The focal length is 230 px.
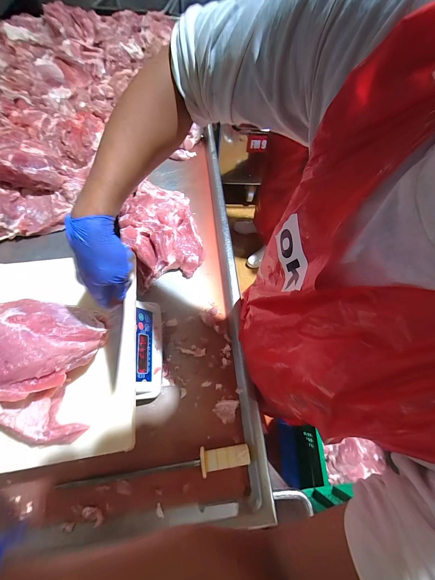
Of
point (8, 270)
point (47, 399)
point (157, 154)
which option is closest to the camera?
point (157, 154)

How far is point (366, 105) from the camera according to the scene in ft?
0.547

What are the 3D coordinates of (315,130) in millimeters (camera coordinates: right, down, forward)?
(92, -150, 214)

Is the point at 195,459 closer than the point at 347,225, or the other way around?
the point at 347,225

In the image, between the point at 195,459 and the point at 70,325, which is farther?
the point at 195,459

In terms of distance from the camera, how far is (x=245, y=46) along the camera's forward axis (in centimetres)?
21.4

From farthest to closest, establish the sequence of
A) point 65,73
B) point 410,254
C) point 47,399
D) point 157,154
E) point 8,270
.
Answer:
point 65,73 → point 8,270 → point 47,399 → point 157,154 → point 410,254

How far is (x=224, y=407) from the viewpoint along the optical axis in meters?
0.539

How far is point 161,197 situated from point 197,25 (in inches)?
21.37

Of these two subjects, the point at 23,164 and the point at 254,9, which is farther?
the point at 23,164

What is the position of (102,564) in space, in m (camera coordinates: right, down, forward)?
(-0.077, 0.184, 0.152)

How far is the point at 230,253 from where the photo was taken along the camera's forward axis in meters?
0.723

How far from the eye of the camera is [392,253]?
0.168 metres

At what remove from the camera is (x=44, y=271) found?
492mm

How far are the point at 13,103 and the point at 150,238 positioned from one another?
31.26 inches

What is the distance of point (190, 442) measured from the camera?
0.513m

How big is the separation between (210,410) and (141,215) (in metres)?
0.584

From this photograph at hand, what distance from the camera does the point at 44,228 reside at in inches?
28.18

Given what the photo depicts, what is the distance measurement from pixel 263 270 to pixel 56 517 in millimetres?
615

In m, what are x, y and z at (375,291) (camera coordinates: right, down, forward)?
(0.133, 0.001, 0.190)

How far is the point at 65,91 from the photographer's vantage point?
0.994 metres

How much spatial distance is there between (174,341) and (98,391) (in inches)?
9.54

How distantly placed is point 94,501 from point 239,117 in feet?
2.344
